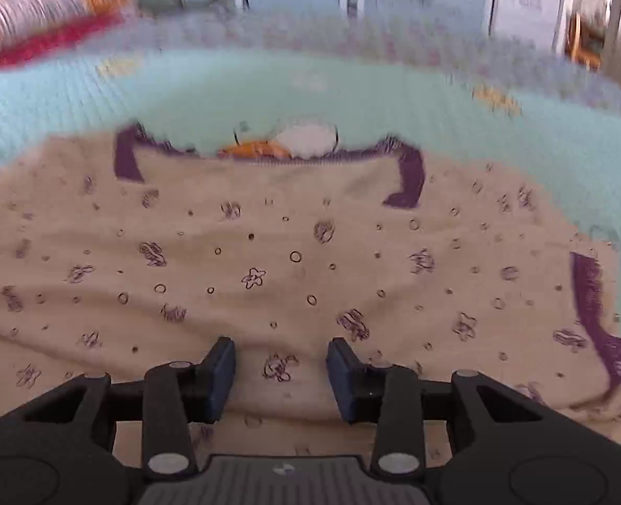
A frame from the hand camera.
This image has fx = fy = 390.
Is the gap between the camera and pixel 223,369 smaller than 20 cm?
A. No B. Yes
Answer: B.
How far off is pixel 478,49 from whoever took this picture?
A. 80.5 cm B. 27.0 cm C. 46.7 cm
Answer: A.
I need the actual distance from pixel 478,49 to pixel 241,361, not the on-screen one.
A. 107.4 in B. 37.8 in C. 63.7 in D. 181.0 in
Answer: B.
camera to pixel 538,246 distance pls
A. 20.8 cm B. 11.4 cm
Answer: A.
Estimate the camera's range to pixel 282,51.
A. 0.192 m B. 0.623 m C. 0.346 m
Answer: B.
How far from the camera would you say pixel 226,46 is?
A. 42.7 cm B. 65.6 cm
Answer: B.
